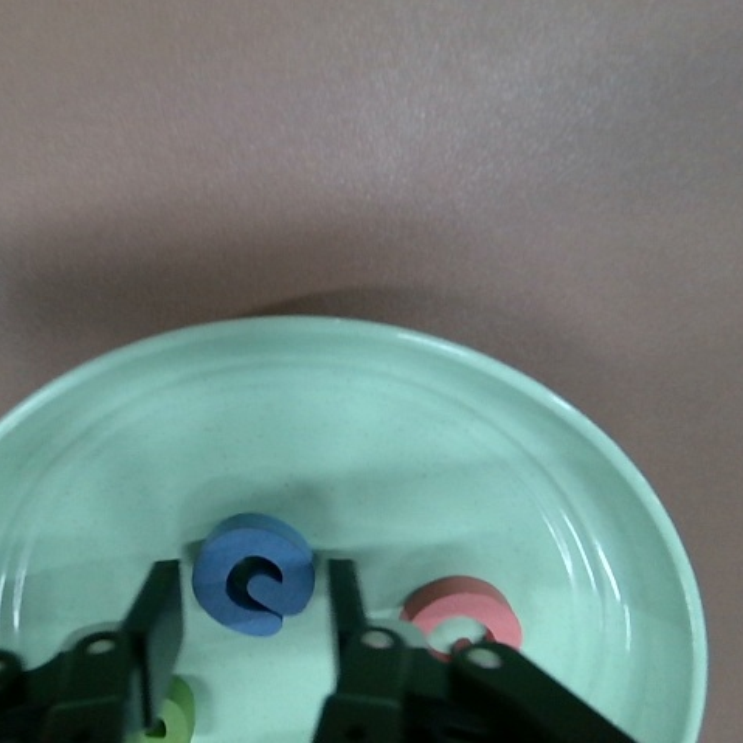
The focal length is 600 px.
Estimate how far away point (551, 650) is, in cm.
16.4
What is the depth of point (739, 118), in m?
0.13
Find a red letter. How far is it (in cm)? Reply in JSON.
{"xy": [458, 610], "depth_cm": 15.7}
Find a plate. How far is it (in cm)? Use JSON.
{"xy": [304, 416], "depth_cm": 15.0}
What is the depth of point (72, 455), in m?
0.15
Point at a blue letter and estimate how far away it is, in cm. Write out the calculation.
Pixel: (253, 577)
Opposite edges: (210, 617), (297, 530)
Span in the image = sqrt((297 - 210)^2 + (617 - 530)^2) = 123 px
Actual span ≈ 3.1 cm
Depth = focal length * actual span / span in the image = 600 * 3.1 / 123 = 15.1 cm
